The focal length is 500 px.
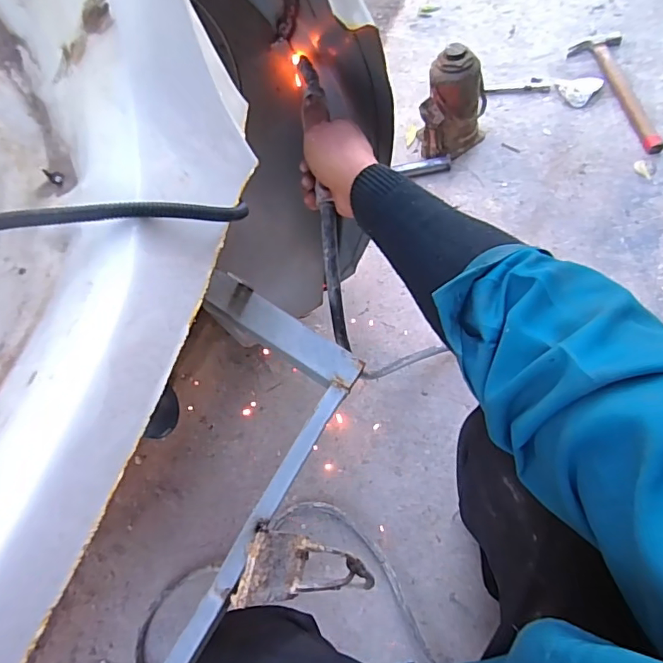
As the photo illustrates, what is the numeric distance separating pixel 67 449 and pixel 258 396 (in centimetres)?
79.8

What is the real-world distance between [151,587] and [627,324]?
2.918ft

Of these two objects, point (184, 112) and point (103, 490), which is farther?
point (184, 112)

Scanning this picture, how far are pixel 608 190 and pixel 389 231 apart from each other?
85.6 cm

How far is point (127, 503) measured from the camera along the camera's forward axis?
943mm

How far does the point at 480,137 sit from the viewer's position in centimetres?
120.2

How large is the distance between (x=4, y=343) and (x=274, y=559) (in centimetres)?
34.6

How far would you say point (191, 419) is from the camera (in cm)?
100.9

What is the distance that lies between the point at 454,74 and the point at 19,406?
1.084 metres

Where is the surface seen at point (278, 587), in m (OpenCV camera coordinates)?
(-0.053, 0.255, 0.497)

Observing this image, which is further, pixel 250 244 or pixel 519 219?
pixel 519 219

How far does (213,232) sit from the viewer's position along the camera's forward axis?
10.83 inches

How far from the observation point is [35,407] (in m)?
0.214

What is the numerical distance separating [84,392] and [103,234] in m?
0.077

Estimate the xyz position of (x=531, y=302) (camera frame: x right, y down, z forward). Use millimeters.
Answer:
(130, -19, 322)

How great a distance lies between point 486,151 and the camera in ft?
3.893

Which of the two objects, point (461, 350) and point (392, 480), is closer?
point (461, 350)

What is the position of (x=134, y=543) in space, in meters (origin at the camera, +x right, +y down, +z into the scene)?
(-0.362, 0.390, 0.917)

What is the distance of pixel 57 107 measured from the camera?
0.892 ft

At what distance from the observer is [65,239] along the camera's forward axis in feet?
0.836

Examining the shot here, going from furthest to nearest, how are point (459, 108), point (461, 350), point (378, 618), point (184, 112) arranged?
point (459, 108)
point (378, 618)
point (461, 350)
point (184, 112)

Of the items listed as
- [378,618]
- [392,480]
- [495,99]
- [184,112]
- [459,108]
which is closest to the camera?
[184,112]

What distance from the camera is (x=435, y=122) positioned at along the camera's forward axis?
110.5 centimetres
